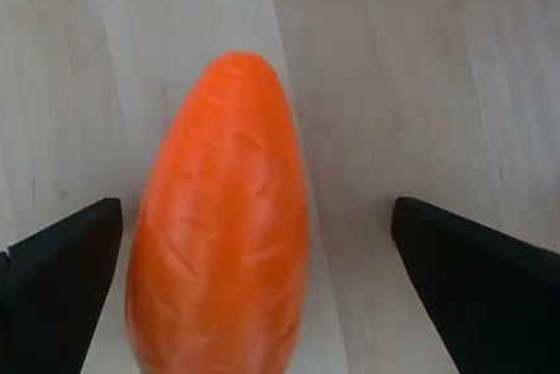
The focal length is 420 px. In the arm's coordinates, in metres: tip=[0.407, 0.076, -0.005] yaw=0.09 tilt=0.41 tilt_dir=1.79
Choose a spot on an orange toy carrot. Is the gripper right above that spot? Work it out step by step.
Orange toy carrot: pixel (216, 276)
Spot straight below the gripper: (262, 219)
Offset right in the image ≈ -0.010 m
Offset up in the image ≈ -0.008 m
Image right, in the arm's axes = (cos(yaw), sin(yaw)) = (cos(0.09), sin(0.09)) = (0.996, 0.090)
Image up, in the arm's axes = (-sin(yaw), cos(yaw)) = (-0.090, 0.996)
Move = offset right · image right + offset up · image up = -0.010 · (0.996, 0.090) + (-0.008) · (-0.090, 0.996) = (-0.009, -0.009) m
Target = tip + move = (0.407, 0.076) + (-0.009, -0.009) = (0.398, 0.067) m
Length of the move = √((-0.009)² + (-0.009)²) = 0.013 m
Lined up (within 0.02 m)? 0.013 < 0.02, so yes
